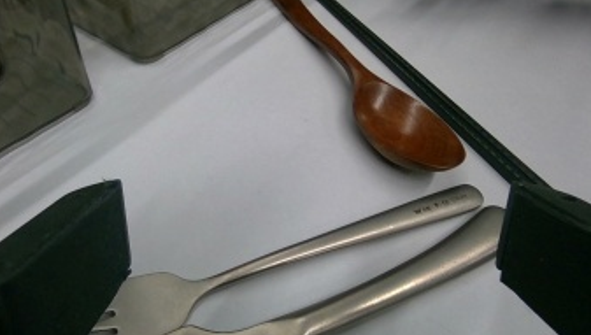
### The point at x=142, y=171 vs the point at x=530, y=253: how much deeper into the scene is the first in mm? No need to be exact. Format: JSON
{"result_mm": 83}

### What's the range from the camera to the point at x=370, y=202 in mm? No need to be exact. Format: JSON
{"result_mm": 168}

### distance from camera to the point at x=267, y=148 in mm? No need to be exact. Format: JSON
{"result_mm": 181}

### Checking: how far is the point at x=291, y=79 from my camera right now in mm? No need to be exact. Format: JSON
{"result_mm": 217}

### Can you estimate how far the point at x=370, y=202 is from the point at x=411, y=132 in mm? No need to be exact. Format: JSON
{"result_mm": 39}

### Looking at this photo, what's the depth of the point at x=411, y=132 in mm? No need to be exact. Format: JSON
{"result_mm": 179}

